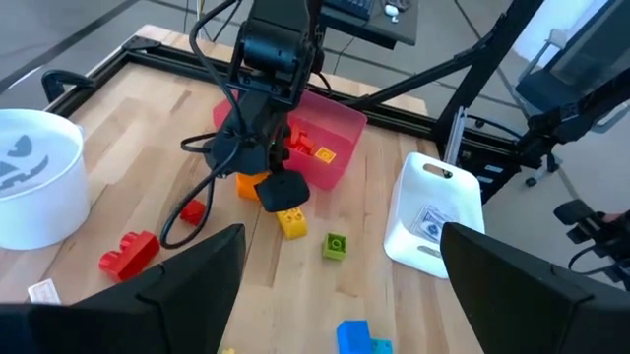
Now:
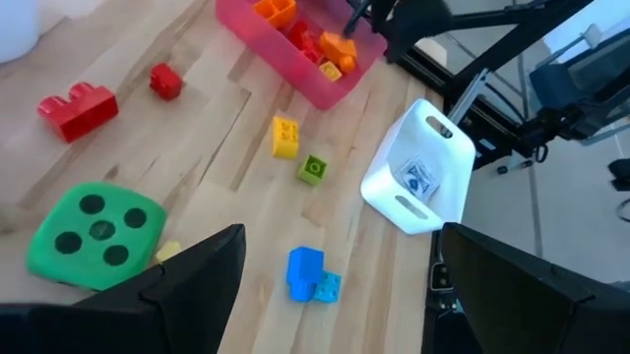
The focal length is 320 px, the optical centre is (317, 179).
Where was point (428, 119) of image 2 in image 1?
[425, 167]
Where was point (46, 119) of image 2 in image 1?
[106, 272]
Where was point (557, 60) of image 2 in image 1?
[537, 66]
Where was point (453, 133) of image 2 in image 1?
[452, 172]
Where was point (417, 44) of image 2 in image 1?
[392, 104]
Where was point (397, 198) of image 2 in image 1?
[420, 248]
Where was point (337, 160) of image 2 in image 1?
[354, 231]
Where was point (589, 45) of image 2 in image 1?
[558, 47]
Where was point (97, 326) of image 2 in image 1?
on the gripper
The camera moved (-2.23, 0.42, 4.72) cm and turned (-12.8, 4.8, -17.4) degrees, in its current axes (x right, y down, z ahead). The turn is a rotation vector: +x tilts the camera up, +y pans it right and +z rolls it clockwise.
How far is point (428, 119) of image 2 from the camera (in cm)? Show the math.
Match in image 1: (425, 167)
Lens distortion: small
Corrected for the turn = (425, 167) rotated by (12.8, -4.8, 17.4) degrees = (408, 125)
Shift in x = 408 - 428 = -20 px
Pixels from centre = 408 - 317 = 91 px
Depth = (focal length × move right - pixels from centre × move ahead) / shift = (320 × (-2.23) - 91 × 4.72) / (-20) = (-713.6 - 429.52) / (-20) = -1143.12 / (-20) = 57.2 cm
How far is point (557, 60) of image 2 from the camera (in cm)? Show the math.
Match in image 1: (537, 66)
Lens distortion: small
Corrected for the turn = (537, 66) rotated by (12.8, -4.8, 17.4) degrees = (550, 61)
Shift in x = 550 - 557 = -7 px, too small to triangulate
Depth ≈ 224.6 cm
